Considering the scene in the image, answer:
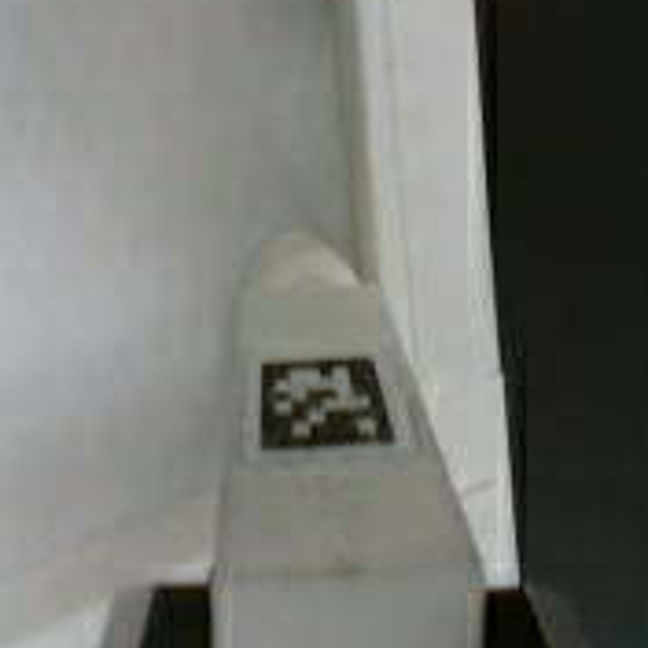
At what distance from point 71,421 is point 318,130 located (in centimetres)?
8.0

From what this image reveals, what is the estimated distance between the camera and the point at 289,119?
0.157m

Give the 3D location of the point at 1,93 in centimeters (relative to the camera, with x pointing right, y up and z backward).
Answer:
(-8.1, 3.2, -14.3)

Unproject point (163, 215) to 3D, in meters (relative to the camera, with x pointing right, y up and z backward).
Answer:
(-0.043, 0.016, -0.153)

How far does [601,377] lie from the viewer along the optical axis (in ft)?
0.605

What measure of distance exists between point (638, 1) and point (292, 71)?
103 mm

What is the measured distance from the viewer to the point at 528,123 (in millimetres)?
172

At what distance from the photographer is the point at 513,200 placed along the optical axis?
17.3 cm

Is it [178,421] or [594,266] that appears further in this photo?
[594,266]

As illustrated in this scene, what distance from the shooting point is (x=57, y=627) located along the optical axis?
0.133 meters

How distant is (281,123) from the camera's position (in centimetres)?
15.6

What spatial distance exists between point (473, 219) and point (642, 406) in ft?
0.276

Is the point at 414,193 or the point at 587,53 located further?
the point at 587,53

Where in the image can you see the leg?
(336, 469)

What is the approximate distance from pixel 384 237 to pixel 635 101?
0.090m

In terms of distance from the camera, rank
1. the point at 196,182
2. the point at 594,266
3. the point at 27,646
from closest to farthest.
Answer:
the point at 27,646, the point at 196,182, the point at 594,266

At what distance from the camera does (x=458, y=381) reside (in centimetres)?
14.5

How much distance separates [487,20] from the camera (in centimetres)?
16.6
